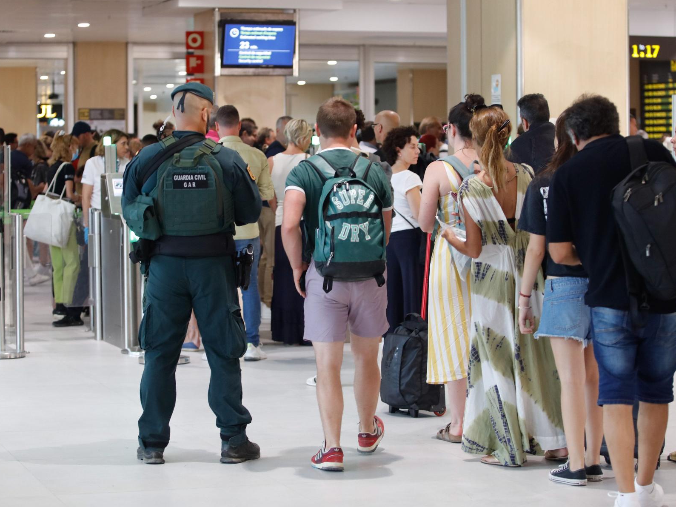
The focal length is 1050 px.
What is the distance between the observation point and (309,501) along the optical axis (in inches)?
154

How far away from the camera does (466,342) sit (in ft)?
15.8

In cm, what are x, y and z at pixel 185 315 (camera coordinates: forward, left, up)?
(444, 65, -26)

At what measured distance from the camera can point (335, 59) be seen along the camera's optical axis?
749 inches

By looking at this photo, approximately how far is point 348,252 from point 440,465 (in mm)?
1007

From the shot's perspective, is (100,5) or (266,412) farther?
(100,5)

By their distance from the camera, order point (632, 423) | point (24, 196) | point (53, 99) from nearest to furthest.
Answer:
point (632, 423)
point (24, 196)
point (53, 99)

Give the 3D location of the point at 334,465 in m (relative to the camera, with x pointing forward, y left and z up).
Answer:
(4.30, 0.02, -0.87)

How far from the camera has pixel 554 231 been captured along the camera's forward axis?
11.8 ft

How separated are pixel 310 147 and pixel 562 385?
210 inches

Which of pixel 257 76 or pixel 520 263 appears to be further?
pixel 257 76

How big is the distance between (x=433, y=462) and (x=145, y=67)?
1700 centimetres

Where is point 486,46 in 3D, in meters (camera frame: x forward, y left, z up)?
(8.55, -1.22, 1.69)

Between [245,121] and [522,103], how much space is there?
5.43 metres

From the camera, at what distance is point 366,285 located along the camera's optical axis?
4341mm

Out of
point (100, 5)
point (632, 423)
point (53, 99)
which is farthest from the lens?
point (53, 99)

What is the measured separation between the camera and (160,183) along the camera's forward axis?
430 cm

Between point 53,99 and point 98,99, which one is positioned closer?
point 98,99

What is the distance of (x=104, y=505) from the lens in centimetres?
384

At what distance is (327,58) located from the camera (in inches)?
749

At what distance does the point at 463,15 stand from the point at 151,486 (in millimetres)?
5871

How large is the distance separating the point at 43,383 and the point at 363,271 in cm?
290

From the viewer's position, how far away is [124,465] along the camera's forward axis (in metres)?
4.42
